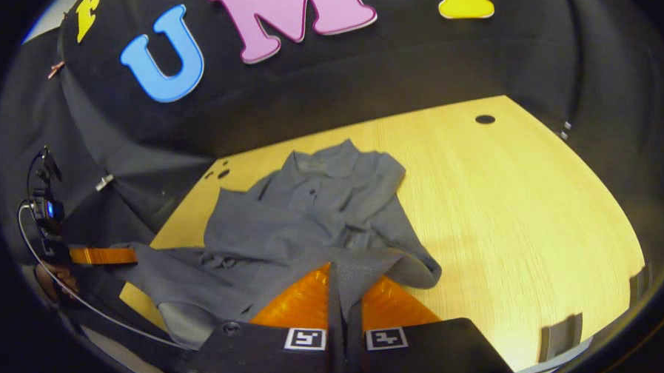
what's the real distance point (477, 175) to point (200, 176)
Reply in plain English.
98.3 cm
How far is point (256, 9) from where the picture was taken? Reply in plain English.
It's about 38.8 cm away.
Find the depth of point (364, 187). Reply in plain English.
I'd say 43.3 cm.
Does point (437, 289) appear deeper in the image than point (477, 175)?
no
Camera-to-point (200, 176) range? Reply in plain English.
The depth is 90.7 cm.
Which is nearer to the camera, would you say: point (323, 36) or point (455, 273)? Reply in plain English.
Point (455, 273) is closest.
